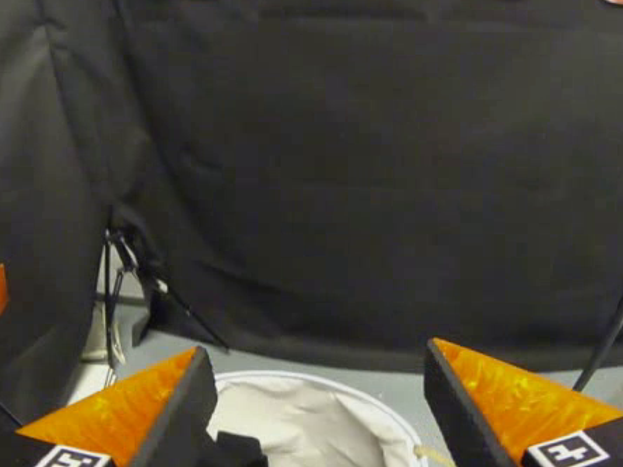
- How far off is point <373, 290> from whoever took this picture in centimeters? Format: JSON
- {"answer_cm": 114.4}
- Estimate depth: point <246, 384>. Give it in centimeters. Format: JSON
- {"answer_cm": 69.3}
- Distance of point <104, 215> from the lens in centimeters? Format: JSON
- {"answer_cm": 111.8}
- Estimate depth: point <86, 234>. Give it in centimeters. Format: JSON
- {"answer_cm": 111.3}
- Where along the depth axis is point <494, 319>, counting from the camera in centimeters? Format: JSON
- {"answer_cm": 112.1}
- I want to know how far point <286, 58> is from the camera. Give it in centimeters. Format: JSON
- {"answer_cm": 86.6}
